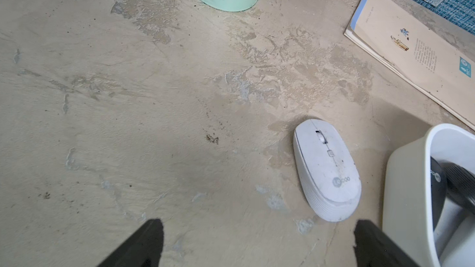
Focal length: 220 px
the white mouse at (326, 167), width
5.7 centimeters

